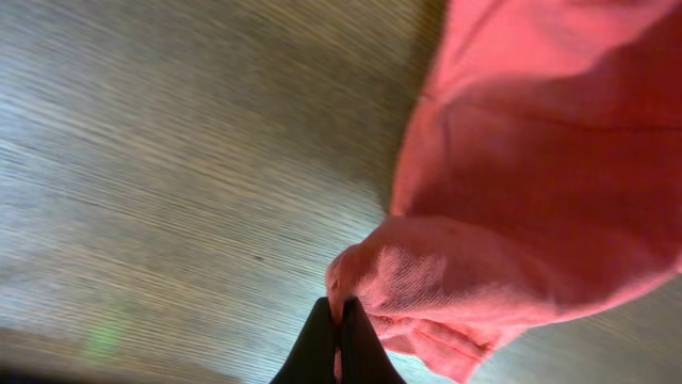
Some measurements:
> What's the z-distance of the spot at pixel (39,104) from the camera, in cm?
12.4 centimetres
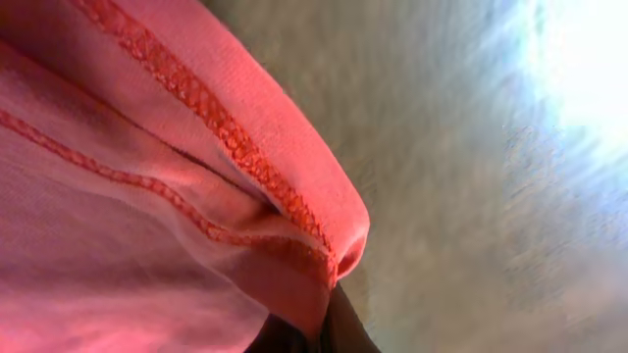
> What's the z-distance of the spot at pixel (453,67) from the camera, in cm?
6.5 centimetres
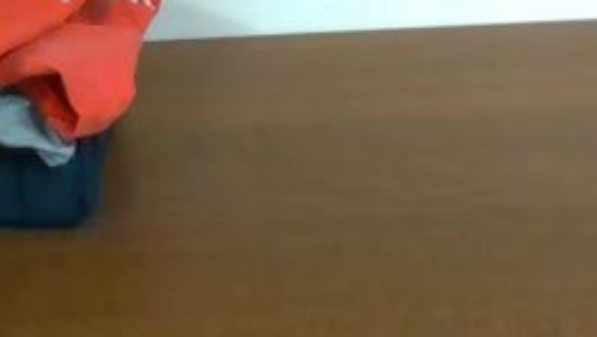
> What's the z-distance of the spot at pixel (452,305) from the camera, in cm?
36.9 centimetres
